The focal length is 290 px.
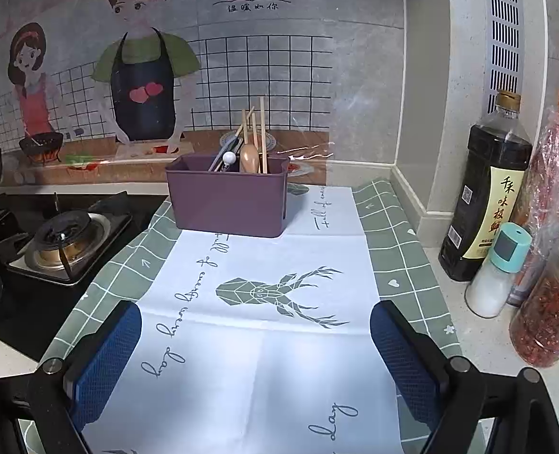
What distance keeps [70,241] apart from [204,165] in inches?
10.32

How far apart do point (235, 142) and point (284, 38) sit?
0.740 feet

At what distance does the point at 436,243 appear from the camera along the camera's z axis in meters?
0.431

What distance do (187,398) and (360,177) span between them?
51.5cm

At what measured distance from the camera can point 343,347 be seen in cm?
28.5

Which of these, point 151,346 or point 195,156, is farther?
point 195,156

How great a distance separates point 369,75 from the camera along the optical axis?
492mm

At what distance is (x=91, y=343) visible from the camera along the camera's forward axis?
0.237 ft

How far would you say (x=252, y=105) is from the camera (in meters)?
0.546

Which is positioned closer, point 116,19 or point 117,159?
point 116,19

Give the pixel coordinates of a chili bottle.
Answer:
[558,181]

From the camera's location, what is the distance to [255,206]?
433 millimetres

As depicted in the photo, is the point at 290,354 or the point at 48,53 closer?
the point at 290,354

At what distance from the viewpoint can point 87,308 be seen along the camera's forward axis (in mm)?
296

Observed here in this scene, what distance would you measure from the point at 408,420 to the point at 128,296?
349 mm

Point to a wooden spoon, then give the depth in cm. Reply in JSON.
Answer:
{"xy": [250, 158], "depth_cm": 45.7}

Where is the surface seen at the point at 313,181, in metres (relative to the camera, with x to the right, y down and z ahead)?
(0.072, -0.095, 0.609)

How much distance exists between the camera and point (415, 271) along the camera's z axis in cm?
37.6

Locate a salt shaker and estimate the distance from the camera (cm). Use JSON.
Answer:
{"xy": [496, 272], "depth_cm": 28.2}

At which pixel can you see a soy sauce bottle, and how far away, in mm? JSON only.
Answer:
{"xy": [489, 190], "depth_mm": 292}

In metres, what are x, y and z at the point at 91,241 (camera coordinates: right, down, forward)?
(-0.319, 0.026, 0.428)
